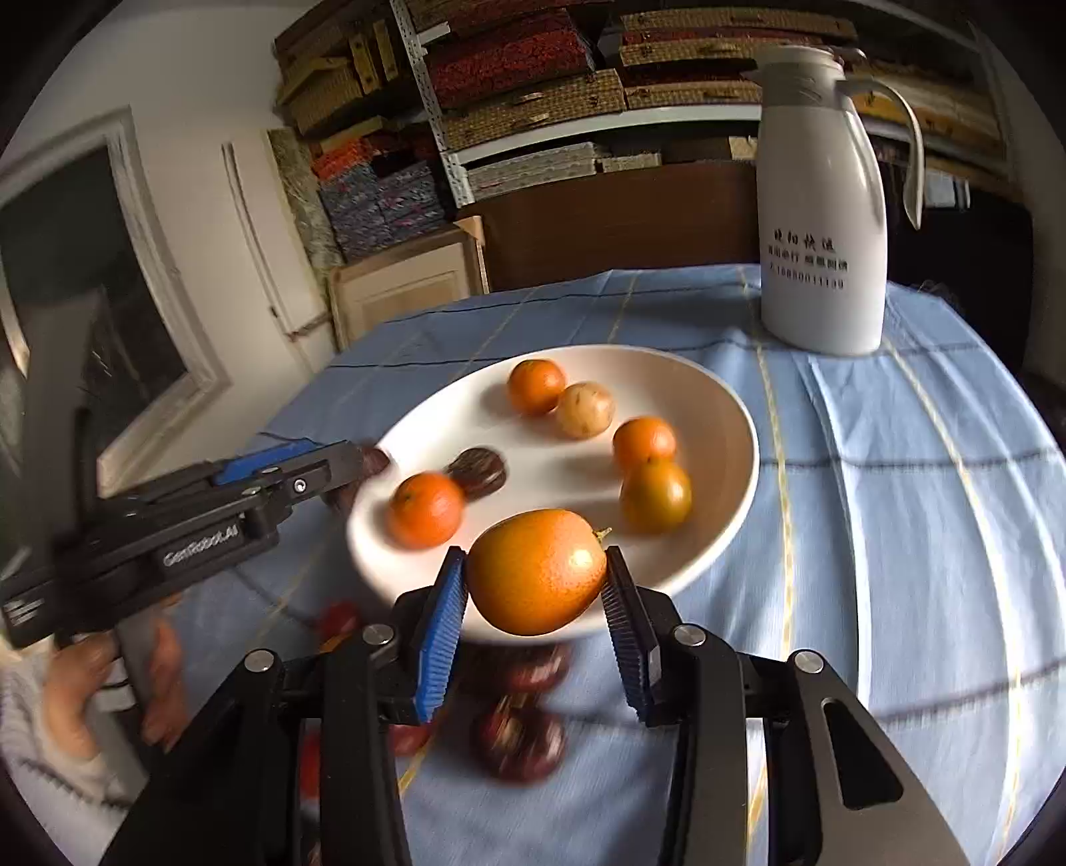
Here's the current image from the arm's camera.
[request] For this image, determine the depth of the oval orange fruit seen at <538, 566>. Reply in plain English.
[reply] That's 4.1 inches.
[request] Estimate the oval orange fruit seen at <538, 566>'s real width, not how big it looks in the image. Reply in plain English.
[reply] About 1.5 inches.
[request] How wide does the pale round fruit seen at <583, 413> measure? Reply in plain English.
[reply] It's about 1.6 inches across.
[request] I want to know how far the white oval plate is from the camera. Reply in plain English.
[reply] 10.8 inches or so.
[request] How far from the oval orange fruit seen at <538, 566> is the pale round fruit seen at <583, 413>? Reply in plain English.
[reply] Close to 7.1 inches.
